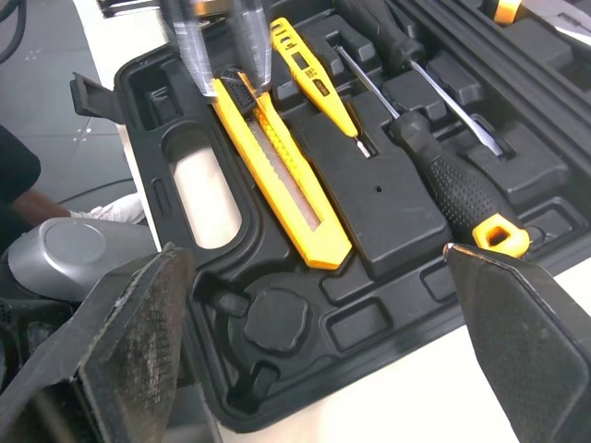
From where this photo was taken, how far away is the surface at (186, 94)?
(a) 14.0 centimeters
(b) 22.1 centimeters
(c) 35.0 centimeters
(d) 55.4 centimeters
(b)
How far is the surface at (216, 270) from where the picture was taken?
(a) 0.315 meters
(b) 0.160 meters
(b)
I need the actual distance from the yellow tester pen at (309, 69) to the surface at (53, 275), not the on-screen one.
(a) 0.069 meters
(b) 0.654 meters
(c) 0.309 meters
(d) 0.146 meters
(c)
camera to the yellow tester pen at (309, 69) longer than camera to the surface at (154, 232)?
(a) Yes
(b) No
(a)
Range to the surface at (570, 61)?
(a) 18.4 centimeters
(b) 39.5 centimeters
(a)
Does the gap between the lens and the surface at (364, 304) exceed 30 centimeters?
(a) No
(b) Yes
(a)
